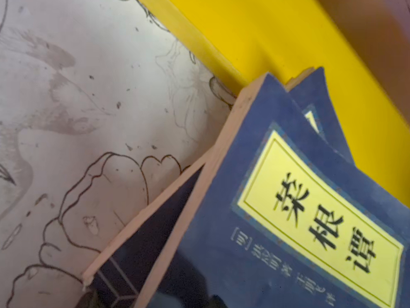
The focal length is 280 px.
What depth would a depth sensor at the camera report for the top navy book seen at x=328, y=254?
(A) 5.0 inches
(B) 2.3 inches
A
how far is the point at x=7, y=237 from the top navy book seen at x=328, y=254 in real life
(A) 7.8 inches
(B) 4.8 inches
B
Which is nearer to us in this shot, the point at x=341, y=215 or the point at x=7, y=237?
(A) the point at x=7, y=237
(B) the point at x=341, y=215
A
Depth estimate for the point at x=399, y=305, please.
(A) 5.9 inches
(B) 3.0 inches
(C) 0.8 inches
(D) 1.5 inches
A
